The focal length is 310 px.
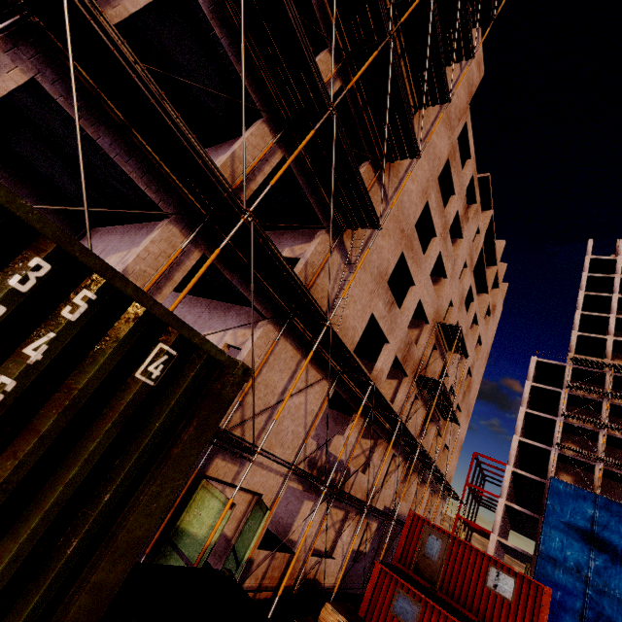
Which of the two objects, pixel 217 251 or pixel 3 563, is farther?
pixel 217 251

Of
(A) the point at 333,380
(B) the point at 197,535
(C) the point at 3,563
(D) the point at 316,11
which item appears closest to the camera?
(C) the point at 3,563

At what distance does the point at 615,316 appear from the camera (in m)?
46.8

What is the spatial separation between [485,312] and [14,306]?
37645 mm

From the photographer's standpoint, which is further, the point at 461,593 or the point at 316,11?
the point at 461,593

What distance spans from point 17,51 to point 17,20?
40 centimetres

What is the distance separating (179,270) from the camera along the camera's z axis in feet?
24.0

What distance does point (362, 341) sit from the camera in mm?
19359

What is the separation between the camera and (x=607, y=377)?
3959 cm

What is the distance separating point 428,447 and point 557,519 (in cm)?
2232

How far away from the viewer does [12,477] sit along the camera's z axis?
144cm

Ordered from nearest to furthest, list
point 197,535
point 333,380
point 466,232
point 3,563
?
point 3,563
point 197,535
point 333,380
point 466,232

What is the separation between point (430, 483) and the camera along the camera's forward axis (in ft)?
85.5

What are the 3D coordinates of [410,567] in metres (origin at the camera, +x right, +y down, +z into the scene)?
(4.89, 12.57, 15.27)

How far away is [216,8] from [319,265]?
711 centimetres

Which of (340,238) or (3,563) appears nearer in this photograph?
(3,563)

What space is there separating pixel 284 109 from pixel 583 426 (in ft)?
161

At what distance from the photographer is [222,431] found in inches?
325

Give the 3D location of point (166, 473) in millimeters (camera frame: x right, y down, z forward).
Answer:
(-924, 1042, 1990)

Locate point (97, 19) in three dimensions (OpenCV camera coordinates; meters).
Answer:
(-2.88, -3.93, 4.20)

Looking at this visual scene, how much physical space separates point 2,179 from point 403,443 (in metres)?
23.0

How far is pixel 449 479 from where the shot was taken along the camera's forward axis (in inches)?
1230

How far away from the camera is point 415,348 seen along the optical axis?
19344mm
